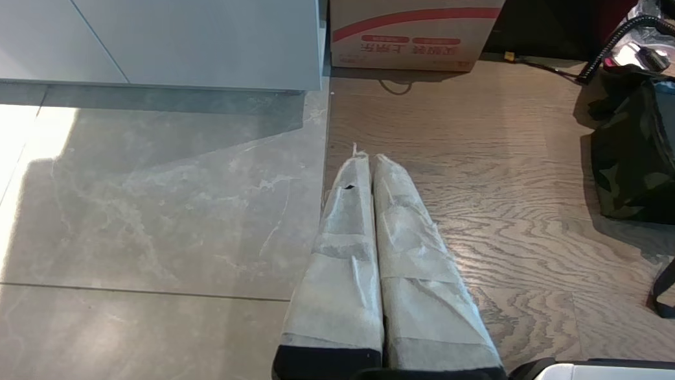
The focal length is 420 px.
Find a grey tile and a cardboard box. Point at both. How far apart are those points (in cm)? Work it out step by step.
Grey tile: at (161, 202), depth ≈ 78.8 cm
Cardboard box: at (409, 24), depth ≈ 78.6 cm
Difference across the image ≈ 57.2 cm
Depth difference = 78.8 - 78.6 = 0.2 cm
Distance = sqrt(difference across the image^2 + depth difference^2) = sqrt(57.2^2 + 0.2^2) = 57.2 cm
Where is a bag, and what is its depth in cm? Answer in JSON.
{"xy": [668, 179], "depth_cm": 63.4}
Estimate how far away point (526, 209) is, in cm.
77.9
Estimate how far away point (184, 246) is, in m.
0.753
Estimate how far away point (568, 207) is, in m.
0.780
